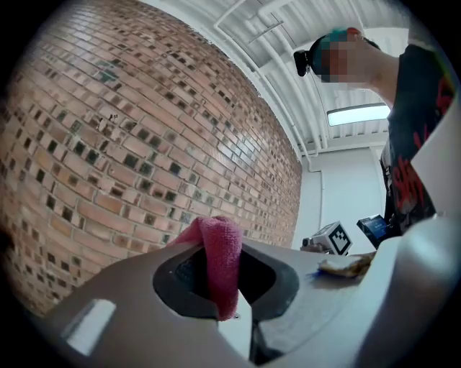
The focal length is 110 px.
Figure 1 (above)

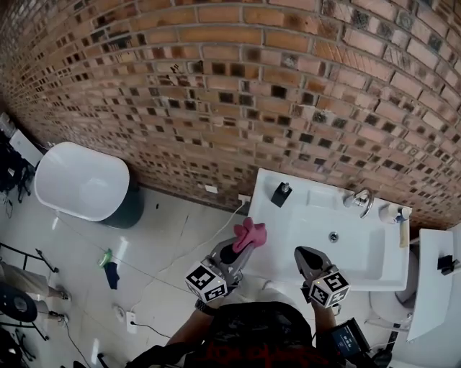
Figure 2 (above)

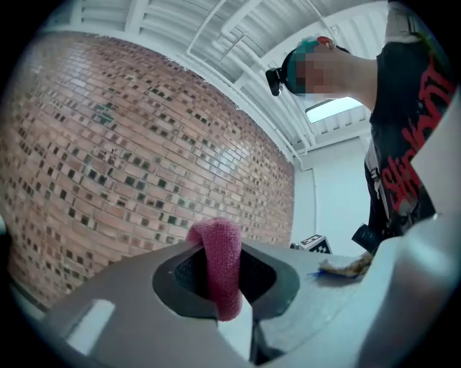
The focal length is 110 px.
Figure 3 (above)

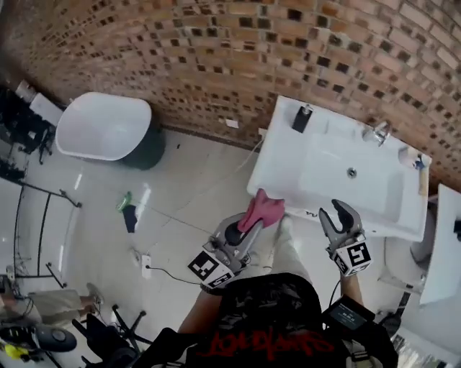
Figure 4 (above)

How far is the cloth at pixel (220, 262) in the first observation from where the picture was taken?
The depth is 7.1 centimeters.
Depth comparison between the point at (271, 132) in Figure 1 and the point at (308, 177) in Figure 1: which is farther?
That would be the point at (308, 177) in Figure 1.
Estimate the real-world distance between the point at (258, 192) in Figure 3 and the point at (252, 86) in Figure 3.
approx 149.0 centimeters
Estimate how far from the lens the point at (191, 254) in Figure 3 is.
Somewhere near 6.9 centimeters.
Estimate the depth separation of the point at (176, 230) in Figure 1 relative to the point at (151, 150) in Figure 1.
By about 6.0 centimeters.
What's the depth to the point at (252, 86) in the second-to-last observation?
Somewhere near 123.5 centimeters.
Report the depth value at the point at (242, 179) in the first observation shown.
It's 74.9 centimeters away.
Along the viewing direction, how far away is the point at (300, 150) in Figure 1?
The camera is 186.4 centimeters from the point at (300, 150) in Figure 1.
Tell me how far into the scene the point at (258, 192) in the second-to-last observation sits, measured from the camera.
Depth: 113.7 centimeters.
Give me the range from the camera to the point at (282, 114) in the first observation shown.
Around 135.0 centimeters.
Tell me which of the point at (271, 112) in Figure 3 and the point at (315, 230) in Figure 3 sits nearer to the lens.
The point at (315, 230) in Figure 3 is in front.
